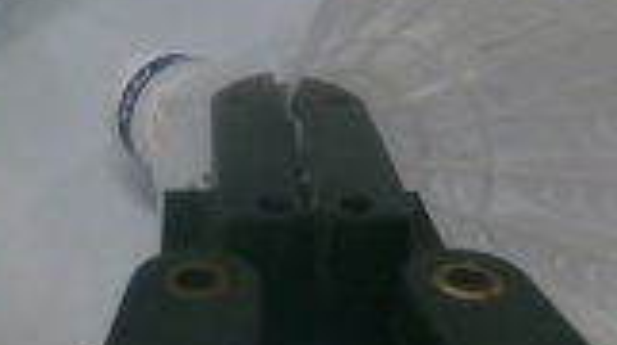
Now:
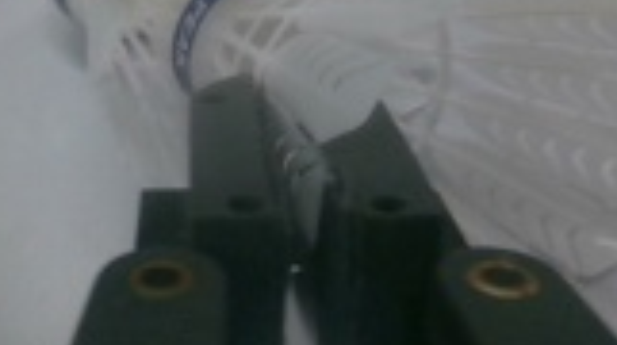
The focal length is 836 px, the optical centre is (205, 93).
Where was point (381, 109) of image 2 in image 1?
hidden
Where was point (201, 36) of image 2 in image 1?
hidden
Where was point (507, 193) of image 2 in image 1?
out of view
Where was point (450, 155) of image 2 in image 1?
hidden
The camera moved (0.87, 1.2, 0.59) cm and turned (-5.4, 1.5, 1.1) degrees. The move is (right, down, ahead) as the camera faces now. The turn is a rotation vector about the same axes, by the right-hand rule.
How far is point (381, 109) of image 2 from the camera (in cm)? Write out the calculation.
Match in image 1: hidden, so can't triangulate
Depth ≈ 9.5 cm
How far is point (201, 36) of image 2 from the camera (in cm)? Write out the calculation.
Match in image 1: hidden, so can't triangulate
Depth ≈ 12.2 cm
